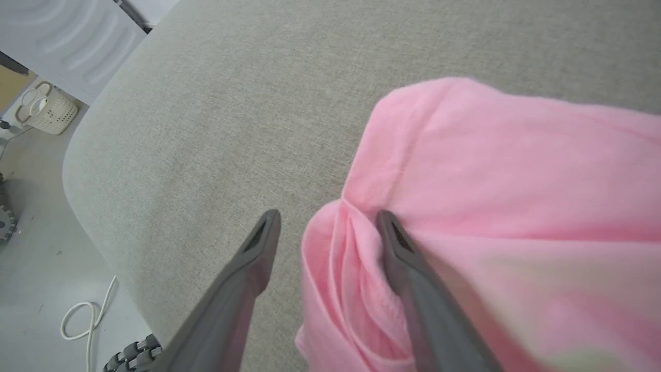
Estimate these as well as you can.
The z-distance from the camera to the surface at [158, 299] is 168 mm.
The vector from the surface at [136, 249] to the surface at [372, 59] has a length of 224 mm.
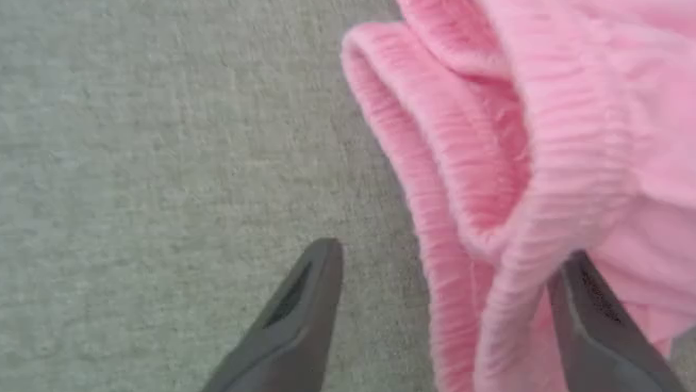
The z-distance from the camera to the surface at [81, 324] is 121 mm.
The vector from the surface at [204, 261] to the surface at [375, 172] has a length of 47 mm.
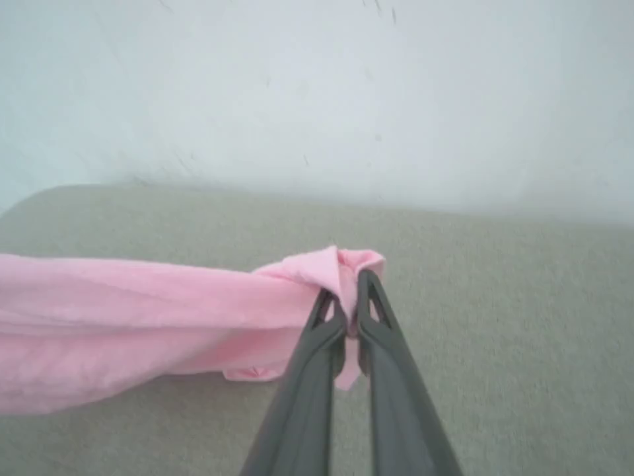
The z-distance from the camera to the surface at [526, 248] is 315 mm.
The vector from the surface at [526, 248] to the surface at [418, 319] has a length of 147 mm.
